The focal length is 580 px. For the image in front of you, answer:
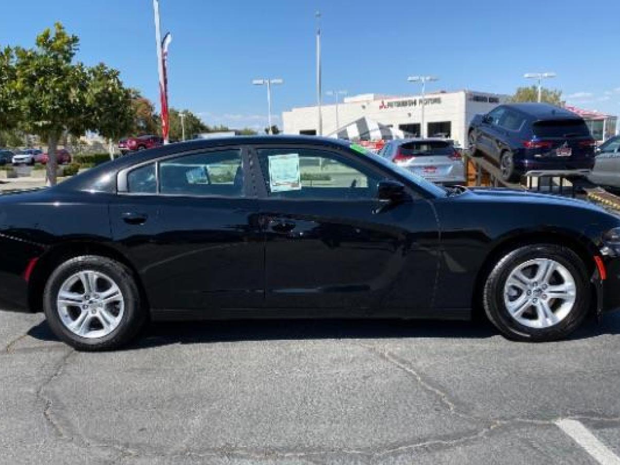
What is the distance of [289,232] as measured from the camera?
161 inches

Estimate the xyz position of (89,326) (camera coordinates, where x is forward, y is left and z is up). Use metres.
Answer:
(4.29, 1.64, -0.70)

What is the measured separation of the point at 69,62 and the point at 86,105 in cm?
145

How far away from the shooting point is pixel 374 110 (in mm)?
72462

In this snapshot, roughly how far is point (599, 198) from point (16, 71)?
15224 millimetres

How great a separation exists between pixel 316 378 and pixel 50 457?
1610 millimetres

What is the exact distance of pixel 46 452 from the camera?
2892 millimetres

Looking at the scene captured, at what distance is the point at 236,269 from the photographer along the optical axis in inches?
163

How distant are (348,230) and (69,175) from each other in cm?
2846

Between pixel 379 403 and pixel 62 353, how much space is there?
244 centimetres

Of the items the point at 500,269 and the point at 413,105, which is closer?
the point at 500,269

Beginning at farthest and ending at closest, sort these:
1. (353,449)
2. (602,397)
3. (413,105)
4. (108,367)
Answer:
(413,105) > (108,367) > (602,397) > (353,449)

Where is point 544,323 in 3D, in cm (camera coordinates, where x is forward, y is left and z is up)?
(428, -173, -67)

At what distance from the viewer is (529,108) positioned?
37.9 ft

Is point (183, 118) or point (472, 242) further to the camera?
point (183, 118)

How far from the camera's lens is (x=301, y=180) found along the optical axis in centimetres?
428

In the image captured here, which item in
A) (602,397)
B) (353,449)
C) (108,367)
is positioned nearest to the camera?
(353,449)

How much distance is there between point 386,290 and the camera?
13.6ft

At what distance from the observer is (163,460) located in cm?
281

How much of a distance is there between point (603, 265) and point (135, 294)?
11.2 ft

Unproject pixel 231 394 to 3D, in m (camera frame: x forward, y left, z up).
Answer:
(3.52, 0.48, -0.99)

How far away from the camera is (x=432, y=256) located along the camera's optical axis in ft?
13.5

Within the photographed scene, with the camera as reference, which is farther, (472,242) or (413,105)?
(413,105)
